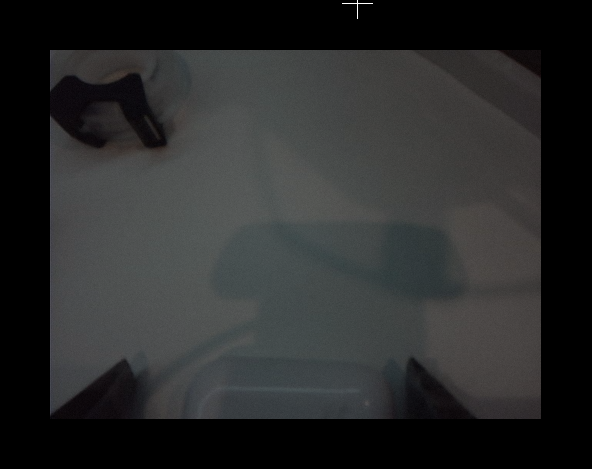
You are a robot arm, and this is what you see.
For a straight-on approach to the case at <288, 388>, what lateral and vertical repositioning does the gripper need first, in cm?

right 0.6, then down 0.0

